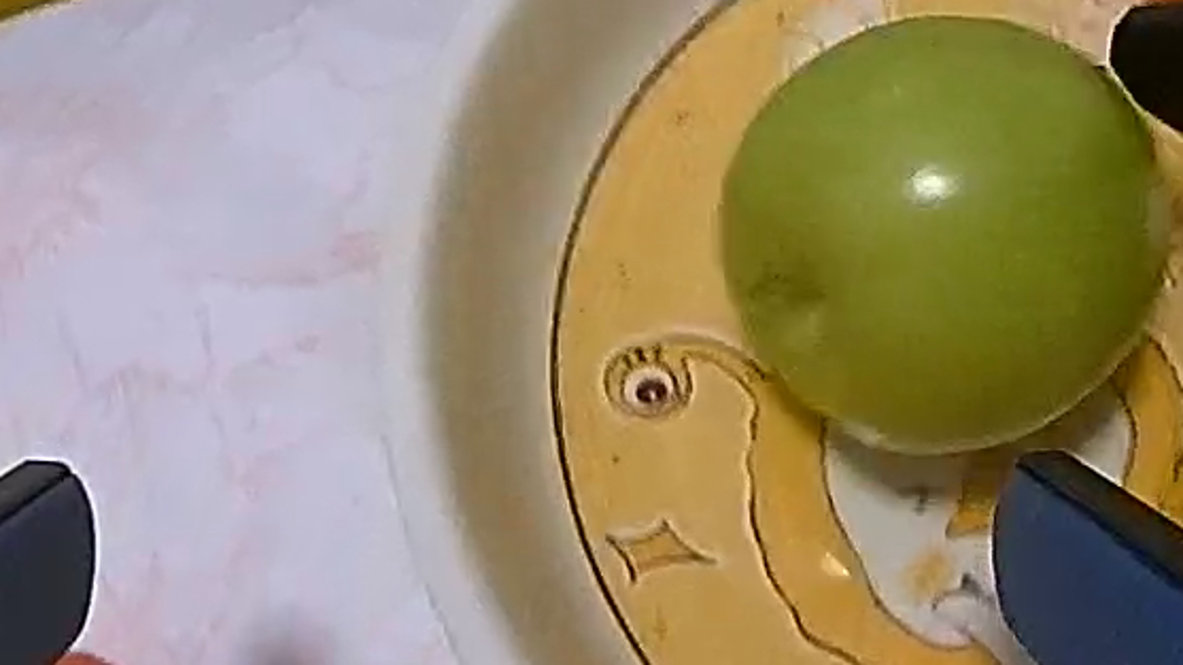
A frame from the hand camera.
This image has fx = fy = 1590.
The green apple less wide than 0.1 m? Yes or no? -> yes
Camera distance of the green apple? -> 0.175 m
